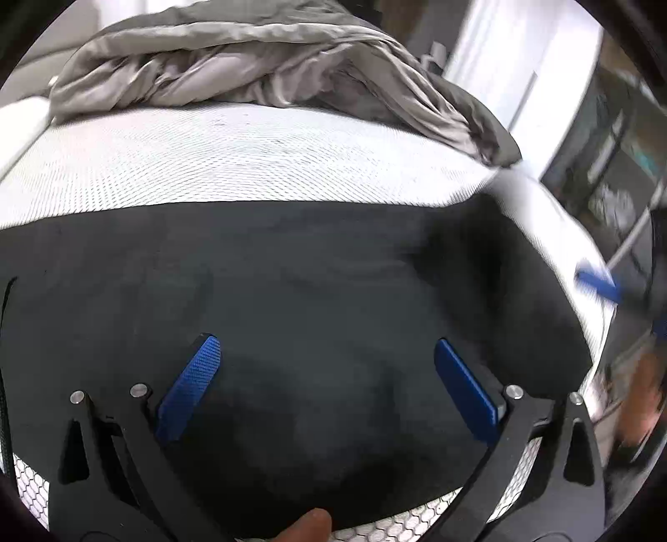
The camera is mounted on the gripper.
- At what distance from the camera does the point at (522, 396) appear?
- The depth is 2.5 in.
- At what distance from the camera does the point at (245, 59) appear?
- The depth is 16.2 in.
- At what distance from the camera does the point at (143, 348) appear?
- The depth is 5.3 in.
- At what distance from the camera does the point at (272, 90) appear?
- The depth is 19.0 in.
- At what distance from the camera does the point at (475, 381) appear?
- The depth is 3.0 in.
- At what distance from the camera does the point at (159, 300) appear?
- The depth is 6.4 in.
